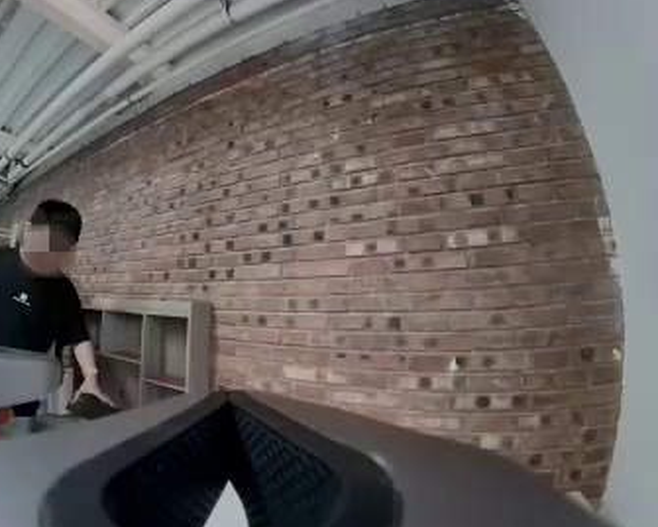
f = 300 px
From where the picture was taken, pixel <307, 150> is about 44 in away.
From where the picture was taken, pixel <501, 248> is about 35 in away.
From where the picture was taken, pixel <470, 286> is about 35 in away.
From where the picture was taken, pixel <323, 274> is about 40 in away.
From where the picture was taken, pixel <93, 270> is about 54 in away.
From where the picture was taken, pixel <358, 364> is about 37 in away.
